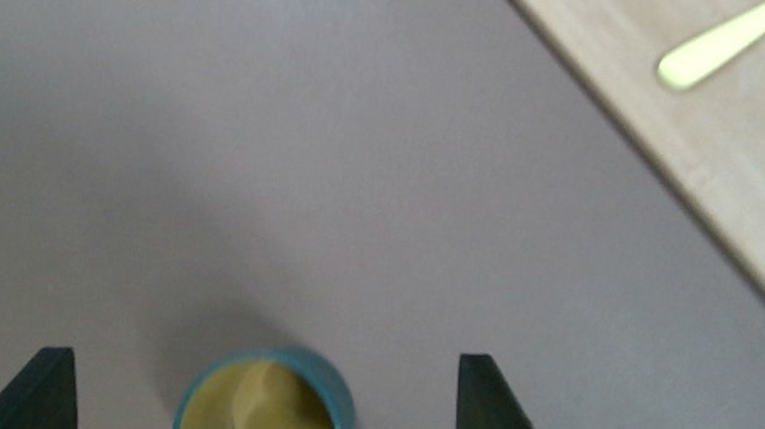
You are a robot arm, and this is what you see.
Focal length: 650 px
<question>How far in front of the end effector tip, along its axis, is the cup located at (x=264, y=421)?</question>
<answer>approx. 21.6 centimeters</answer>
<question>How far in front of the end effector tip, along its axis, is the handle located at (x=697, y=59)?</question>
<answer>approx. 23.0 centimeters</answer>
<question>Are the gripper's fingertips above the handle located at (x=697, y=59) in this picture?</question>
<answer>no</answer>
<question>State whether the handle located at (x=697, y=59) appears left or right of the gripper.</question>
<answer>right</answer>
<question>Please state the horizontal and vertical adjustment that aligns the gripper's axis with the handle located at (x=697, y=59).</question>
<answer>right by 24.1 centimeters and up by 9.2 centimeters</answer>
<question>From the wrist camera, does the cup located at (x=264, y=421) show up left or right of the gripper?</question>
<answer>left</answer>
